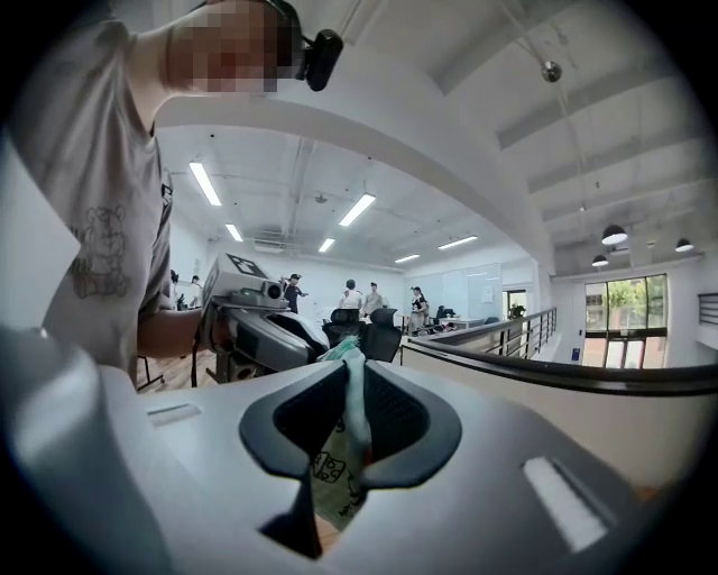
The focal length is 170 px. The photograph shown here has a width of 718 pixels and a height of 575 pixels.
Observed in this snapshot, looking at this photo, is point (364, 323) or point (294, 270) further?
point (294, 270)

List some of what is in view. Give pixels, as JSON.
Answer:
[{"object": "pouch", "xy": [339, 455]}]

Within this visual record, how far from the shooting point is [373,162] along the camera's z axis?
2.72 meters

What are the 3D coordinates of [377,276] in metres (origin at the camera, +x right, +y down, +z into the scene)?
(0.771, -0.208, 6.606)

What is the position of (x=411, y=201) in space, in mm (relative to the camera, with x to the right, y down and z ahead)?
(1317, -1987, 3871)

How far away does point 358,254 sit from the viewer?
631.1 cm

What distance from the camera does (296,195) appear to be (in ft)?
11.10

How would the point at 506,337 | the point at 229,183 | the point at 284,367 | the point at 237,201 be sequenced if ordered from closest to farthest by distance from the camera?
the point at 284,367 → the point at 506,337 → the point at 229,183 → the point at 237,201

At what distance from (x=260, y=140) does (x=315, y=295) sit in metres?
4.74

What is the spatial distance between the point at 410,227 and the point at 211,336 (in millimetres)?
5669

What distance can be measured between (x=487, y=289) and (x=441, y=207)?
269.0 centimetres

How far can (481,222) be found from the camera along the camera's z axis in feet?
14.19

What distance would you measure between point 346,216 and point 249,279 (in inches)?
125.44

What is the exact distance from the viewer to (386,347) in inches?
55.23

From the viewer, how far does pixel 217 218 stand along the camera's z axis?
393.1 cm

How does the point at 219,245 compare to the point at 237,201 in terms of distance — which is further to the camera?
the point at 219,245

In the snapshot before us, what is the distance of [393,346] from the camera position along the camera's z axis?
52.74 inches

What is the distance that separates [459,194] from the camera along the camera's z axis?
1.32 metres
